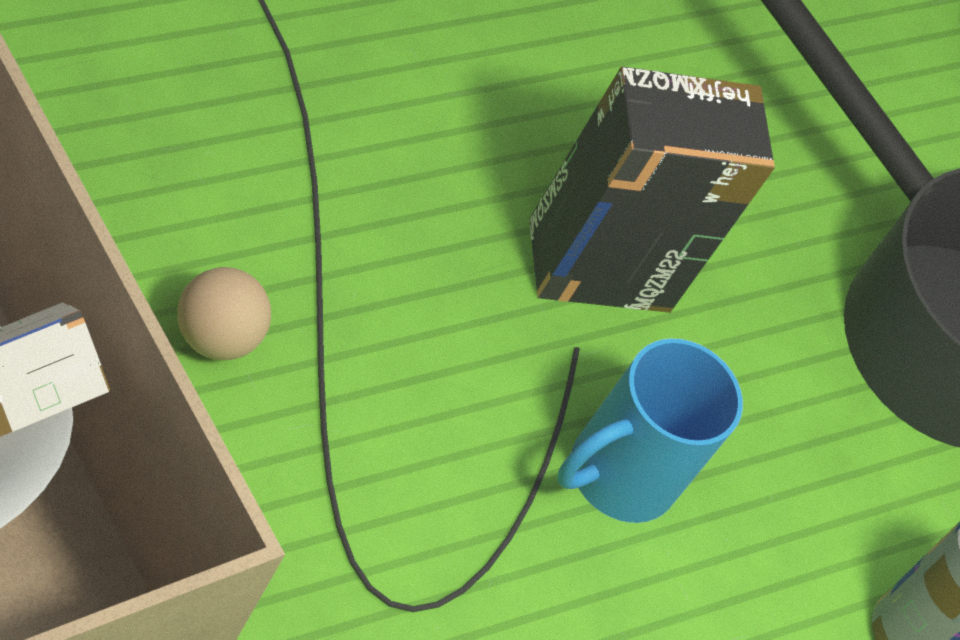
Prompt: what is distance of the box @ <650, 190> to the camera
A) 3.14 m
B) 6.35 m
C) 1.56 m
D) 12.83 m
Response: C)

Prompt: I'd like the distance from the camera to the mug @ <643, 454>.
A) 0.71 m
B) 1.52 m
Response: B)

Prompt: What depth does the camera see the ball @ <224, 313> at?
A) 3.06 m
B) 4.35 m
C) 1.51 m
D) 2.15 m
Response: C)

